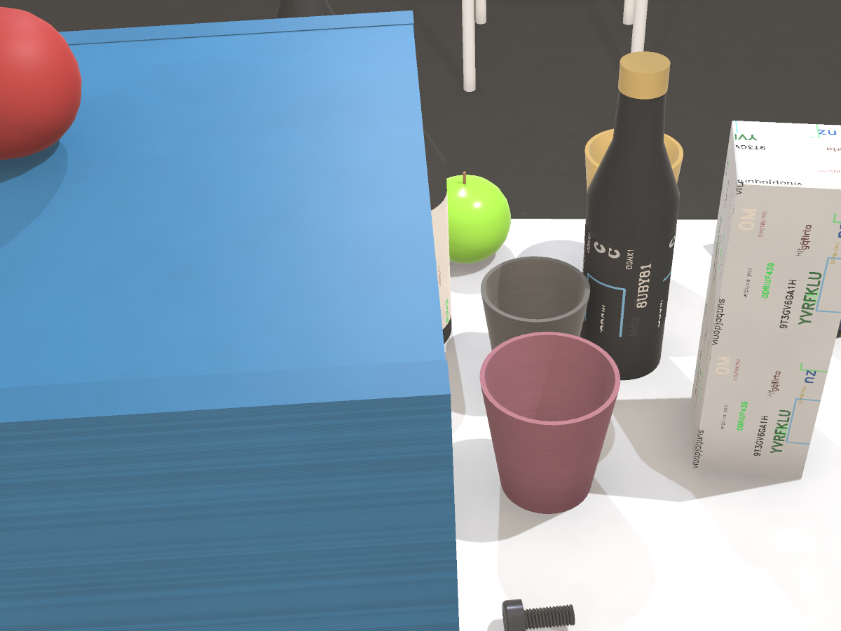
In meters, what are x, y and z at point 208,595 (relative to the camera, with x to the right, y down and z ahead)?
(-0.073, 0.096, 0.377)

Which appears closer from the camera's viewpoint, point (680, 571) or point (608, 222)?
point (680, 571)

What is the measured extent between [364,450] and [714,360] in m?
0.374

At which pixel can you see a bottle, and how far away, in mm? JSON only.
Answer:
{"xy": [632, 224], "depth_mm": 704}

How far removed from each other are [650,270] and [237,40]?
1.081ft

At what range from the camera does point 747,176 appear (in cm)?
58.6

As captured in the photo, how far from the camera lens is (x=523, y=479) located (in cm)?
67.2

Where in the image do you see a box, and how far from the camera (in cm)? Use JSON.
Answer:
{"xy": [769, 300], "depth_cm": 62.4}

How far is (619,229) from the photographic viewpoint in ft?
2.326

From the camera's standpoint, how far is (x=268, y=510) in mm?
352

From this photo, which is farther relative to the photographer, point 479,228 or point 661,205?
point 479,228

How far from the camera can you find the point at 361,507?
13.90 inches

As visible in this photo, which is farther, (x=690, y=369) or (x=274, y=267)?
(x=690, y=369)

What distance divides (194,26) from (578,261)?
444 millimetres

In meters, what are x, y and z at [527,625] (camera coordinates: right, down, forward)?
(0.059, 0.172, 0.612)

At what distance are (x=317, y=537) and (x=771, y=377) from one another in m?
0.386

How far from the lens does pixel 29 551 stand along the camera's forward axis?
35.9 centimetres

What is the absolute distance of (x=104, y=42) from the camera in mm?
532

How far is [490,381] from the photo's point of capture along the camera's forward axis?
67.9cm
